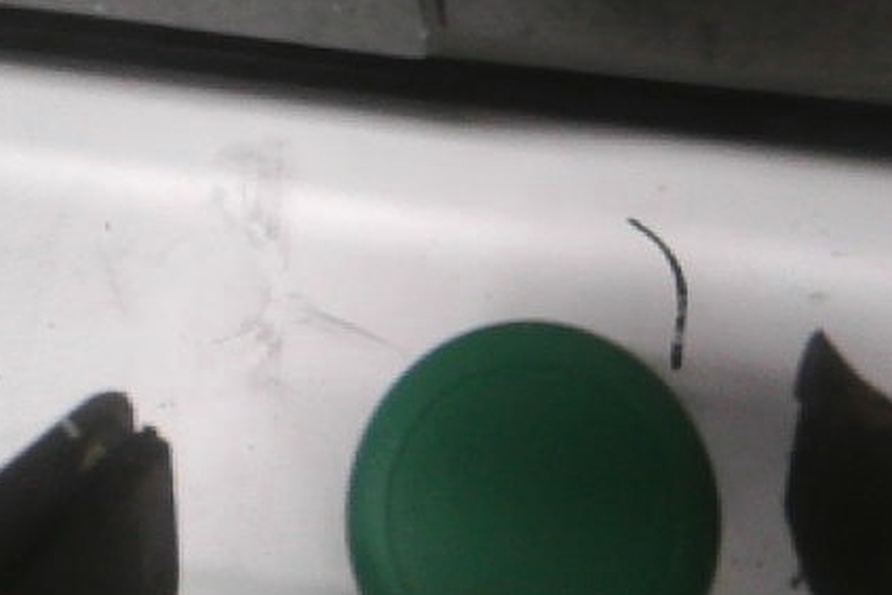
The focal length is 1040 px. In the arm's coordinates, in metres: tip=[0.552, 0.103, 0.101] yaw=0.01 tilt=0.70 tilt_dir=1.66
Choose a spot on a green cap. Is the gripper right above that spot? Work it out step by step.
Green cap: at (532, 515)
Going straight down, the gripper lands at: (479, 461)
Offset right in the picture ≈ 0.006 m
Offset up in the picture ≈ -0.006 m
Picture right, in the arm's axes = (cos(yaw), sin(yaw)) = (cos(0.01), sin(0.01)) = (1.000, 0.010)
Picture up, in the arm's axes = (-sin(yaw), cos(yaw)) = (-0.010, 1.000)
Move = offset right × picture right + offset up × picture up = 0.006 × (1.000, 0.010) + (-0.006) × (-0.010, 1.000) = (0.006, -0.006) m
New position = tip + move = (0.552, 0.103) + (0.006, -0.006) = (0.558, 0.097) m
Distance to move = √(0.006² + (-0.006)²) = 0.008 m
Lined up (within 0.02 m)? 0.008 < 0.02, so yes
